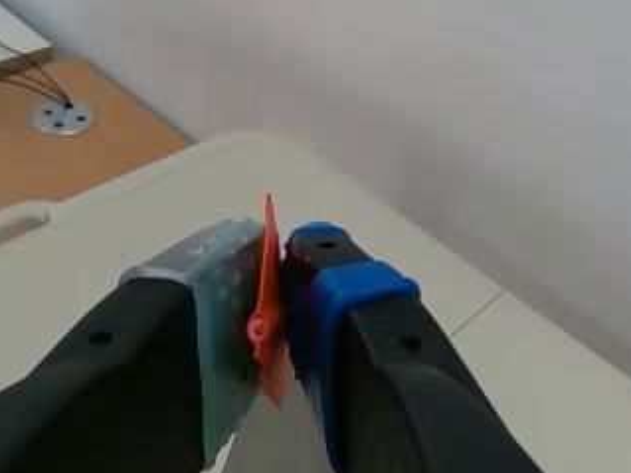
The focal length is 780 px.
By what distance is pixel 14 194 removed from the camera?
89.2 cm

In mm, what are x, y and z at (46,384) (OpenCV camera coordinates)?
(-27, 15, 79)

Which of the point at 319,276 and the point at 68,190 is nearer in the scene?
the point at 319,276

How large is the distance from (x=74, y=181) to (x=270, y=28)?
11.65 inches

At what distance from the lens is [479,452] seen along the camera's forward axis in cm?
7.0

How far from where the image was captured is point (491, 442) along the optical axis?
0.07m

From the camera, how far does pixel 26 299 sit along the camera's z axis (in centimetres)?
51.1

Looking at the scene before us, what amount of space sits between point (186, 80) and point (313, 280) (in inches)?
35.49

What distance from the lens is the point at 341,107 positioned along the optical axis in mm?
817

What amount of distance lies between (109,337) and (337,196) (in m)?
0.55

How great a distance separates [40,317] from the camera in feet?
1.65

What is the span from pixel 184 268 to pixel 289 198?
0.52 meters

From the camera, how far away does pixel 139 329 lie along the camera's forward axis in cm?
9.2

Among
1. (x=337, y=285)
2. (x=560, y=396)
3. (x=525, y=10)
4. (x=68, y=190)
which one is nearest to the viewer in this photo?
(x=337, y=285)

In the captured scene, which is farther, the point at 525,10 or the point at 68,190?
the point at 68,190

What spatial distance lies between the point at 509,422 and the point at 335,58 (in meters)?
0.44

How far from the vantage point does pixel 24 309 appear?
1.660ft

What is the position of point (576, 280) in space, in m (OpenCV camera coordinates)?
(0.243, 0.041, 0.710)

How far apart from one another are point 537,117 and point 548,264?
0.14 metres

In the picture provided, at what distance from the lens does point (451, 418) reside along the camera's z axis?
75 millimetres

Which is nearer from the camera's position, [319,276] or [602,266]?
[319,276]

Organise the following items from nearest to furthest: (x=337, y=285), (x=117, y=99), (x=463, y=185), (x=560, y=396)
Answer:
(x=337, y=285) < (x=560, y=396) < (x=463, y=185) < (x=117, y=99)

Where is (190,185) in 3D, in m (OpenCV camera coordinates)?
(-0.097, -0.041, 0.616)
